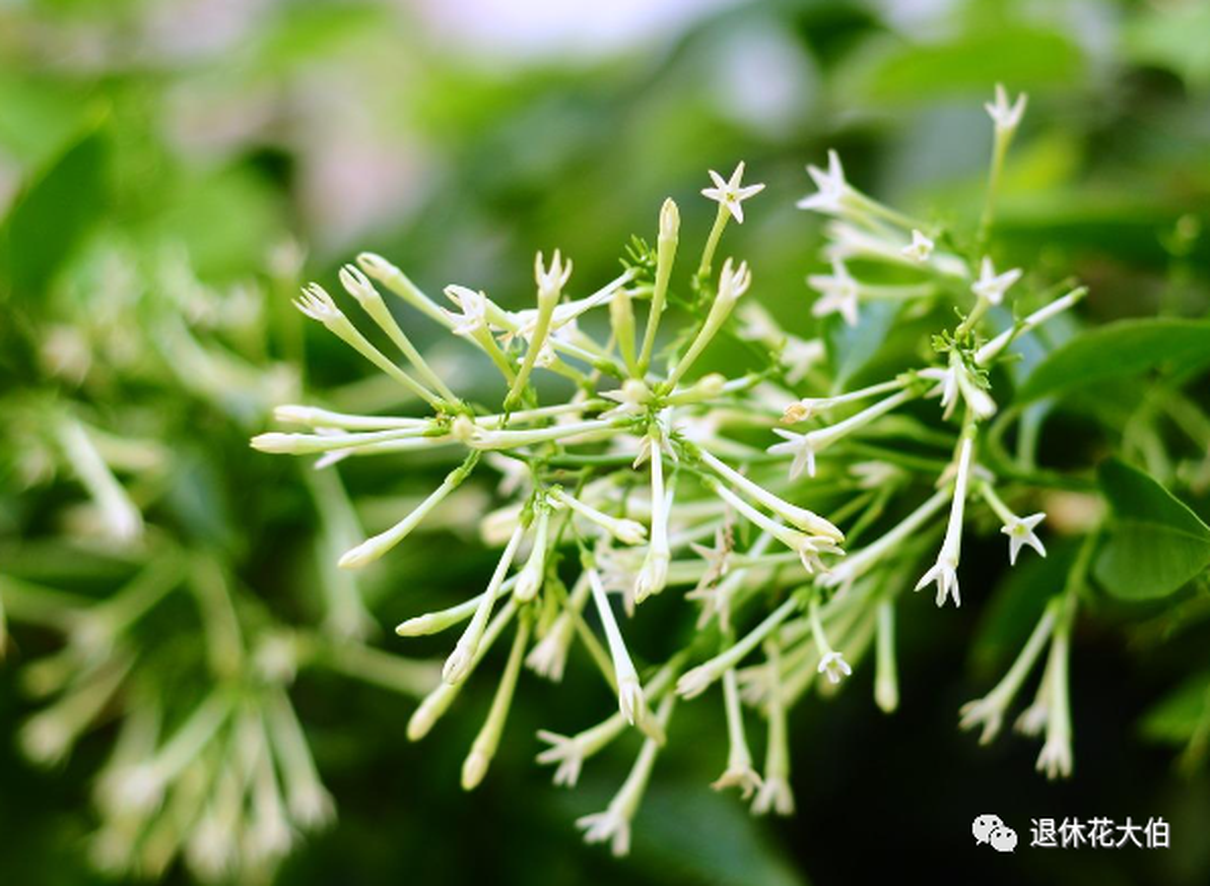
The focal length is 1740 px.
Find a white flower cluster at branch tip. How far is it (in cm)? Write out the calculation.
Pixel: (703, 474)
Edge pixels: (252, 444), (1007, 419)
Span in the image = sqrt((1007 - 252)**2 + (444 - 419)**2) = 755 px
Real span ~ 9.3 cm
Distance = focal length * real span / span in the image = 1740 * 9.3 / 755 = 21.4 cm
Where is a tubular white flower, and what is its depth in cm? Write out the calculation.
Pixel: (953, 529)
Edge pixels: (940, 604), (971, 425)
Span in the image = sqrt((971 - 940)**2 + (604 - 425)**2) = 182 px
Real span ~ 2.0 cm
Distance = focal length * real span / span in the image = 1740 * 2.0 / 182 = 19.1 cm
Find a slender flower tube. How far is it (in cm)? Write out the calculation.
Pixel: (1058, 698)
Edge pixels: (1052, 779), (1064, 592)
Span in the image = sqrt((1064 - 1052)**2 + (779 - 592)**2) = 187 px
Real span ~ 2.4 cm
Distance = focal length * real span / span in the image = 1740 * 2.4 / 187 = 22.3 cm
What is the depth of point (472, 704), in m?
0.332
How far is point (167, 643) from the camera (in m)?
0.325
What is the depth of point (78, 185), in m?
0.298
